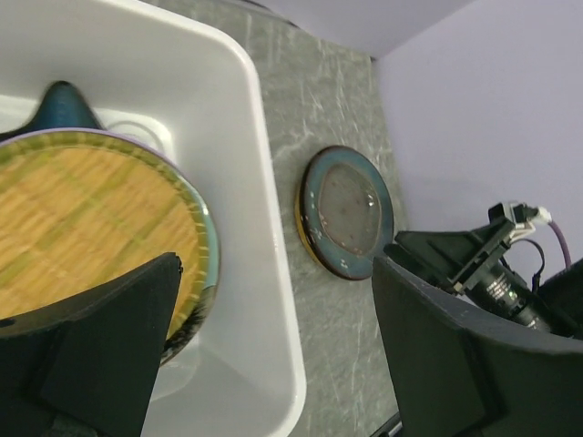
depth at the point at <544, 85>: 60 centimetres
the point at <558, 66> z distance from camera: 58 centimetres
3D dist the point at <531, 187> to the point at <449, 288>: 37 centimetres
